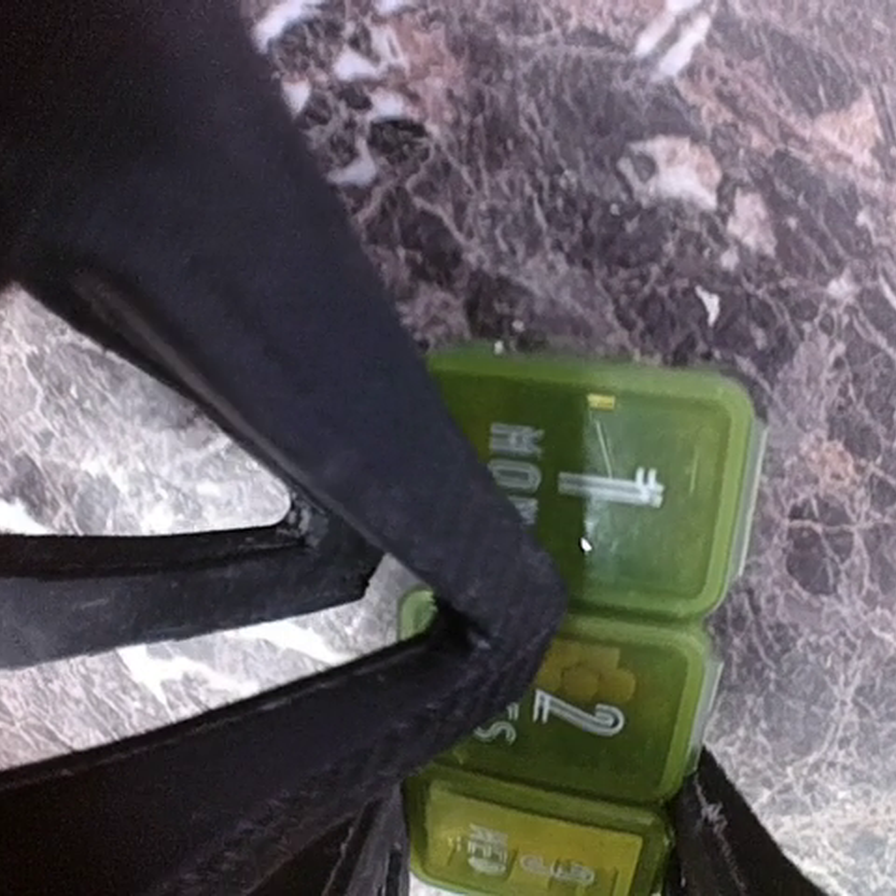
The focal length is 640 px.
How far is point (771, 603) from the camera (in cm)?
10.9
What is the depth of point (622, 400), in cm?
6.8
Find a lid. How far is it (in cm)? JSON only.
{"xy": [609, 727], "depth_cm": 7.4}
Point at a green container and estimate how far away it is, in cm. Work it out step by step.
Location: (630, 462)
Opposite edges: (575, 602), (600, 363)
Span in pixels = √((600 - 575)² + (602 - 363)²) = 240 px
Physical span ≈ 2.7 cm
Depth = focal length · physical span / span in pixels = 640 · 2.7 / 240 = 7.2 cm
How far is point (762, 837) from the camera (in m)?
0.064
